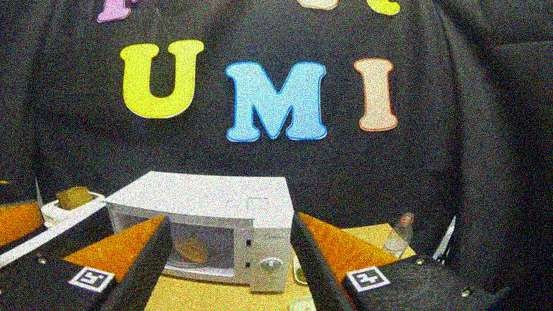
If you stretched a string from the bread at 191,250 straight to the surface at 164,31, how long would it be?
32.6 in.
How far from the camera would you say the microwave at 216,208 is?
18.3 in.
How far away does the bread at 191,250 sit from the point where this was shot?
21.1 in.
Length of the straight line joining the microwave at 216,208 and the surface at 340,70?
25.4 in.
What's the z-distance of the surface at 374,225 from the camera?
31.4 in.
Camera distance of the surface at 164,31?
27.4 in.
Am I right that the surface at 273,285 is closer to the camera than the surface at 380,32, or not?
Yes.
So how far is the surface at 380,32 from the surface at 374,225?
31.9 in.
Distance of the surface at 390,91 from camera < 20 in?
No.
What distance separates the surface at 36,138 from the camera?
24.1 in.
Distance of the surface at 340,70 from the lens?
30.4 in.
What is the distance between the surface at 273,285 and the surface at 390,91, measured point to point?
30.7 in.
